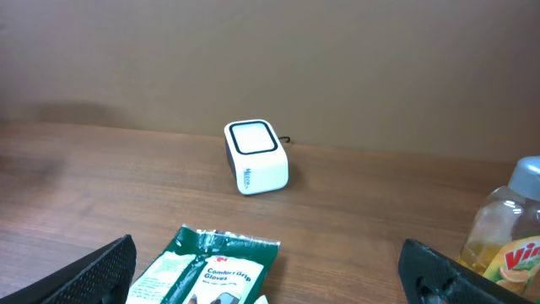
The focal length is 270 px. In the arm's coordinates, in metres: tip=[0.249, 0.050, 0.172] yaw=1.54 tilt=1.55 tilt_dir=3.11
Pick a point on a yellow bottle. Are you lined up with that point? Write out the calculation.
Yellow bottle: at (506, 236)
Spot straight below the gripper: below the picture
Offset right in the picture ≈ 0.200 m
Offset up in the picture ≈ 0.103 m
Picture right, in the arm's axes = (cos(yaw), sin(yaw)) = (cos(1.54), sin(1.54)) = (0.031, 1.000)
Picture up, in the arm's axes = (-sin(yaw), cos(yaw)) = (-1.000, 0.031)
Move = offset right * picture right + offset up * picture up = 0.200 * (0.031, 1.000) + 0.103 * (-1.000, 0.031) = (-0.097, 0.203) m
Goal = tip + move = (0.249, 0.050) + (-0.097, 0.203) = (0.152, 0.253) m
Length of the move = sqrt((-0.097)^2 + 0.203^2) = 0.225 m
Lined up (within 0.02 m)? 0.225 >= 0.02, so no
